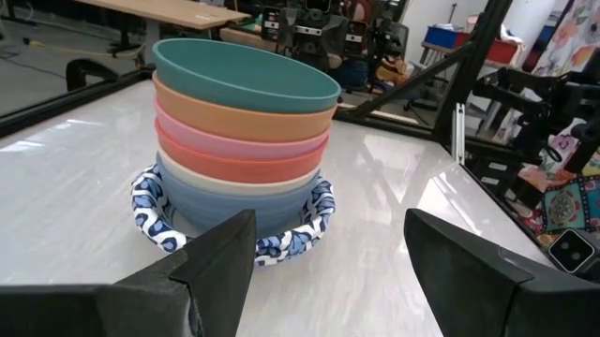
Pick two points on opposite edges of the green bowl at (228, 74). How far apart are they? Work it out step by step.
Actual size ≈ 12.5 cm
Opposite edges: (155, 60), (338, 96)
Apparent size = √((338 − 155)² + (96 − 60)²) = 187 px
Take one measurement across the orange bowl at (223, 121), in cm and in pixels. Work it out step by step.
Actual size ≈ 12.2 cm
Opposite edges: (157, 98), (325, 130)
Apparent size = √((325 − 157)² + (130 − 98)²) = 171 px
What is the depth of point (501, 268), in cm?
6.3
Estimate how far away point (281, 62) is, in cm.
29.7
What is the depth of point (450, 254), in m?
0.08
